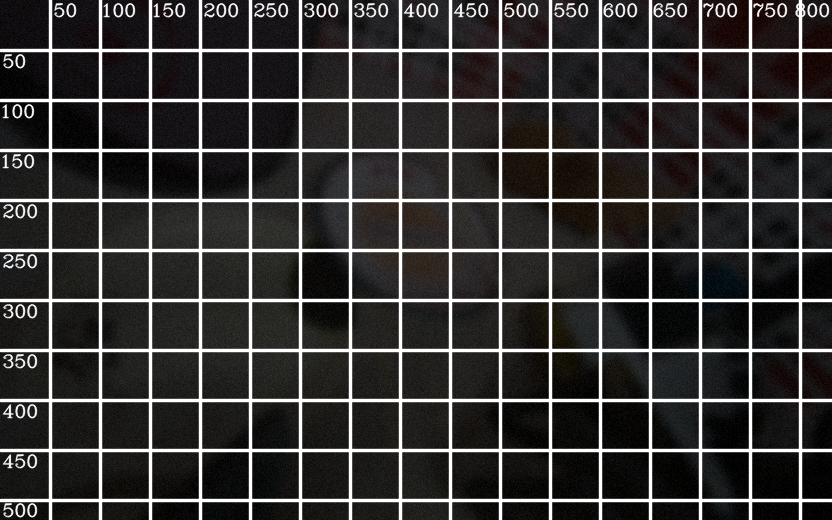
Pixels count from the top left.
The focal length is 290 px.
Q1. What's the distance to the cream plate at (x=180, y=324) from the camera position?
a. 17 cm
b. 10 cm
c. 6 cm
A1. a

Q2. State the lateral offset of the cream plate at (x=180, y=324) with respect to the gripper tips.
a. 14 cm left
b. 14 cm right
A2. a

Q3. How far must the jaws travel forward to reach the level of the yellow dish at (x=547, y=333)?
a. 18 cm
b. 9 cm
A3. a

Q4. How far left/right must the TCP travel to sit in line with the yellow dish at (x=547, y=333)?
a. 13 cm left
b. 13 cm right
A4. b

